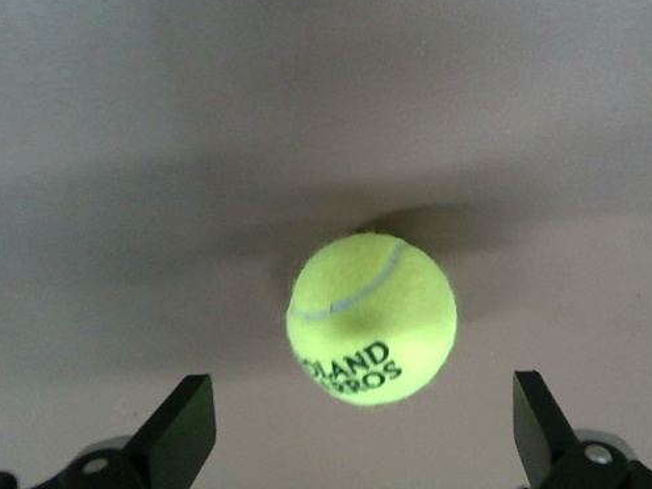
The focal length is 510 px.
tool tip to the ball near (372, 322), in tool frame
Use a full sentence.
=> Relative to the gripper's fingertips, the ball near (372, 322) is positioned 2 millimeters right, 13 millimeters up and 18 millimeters forward.
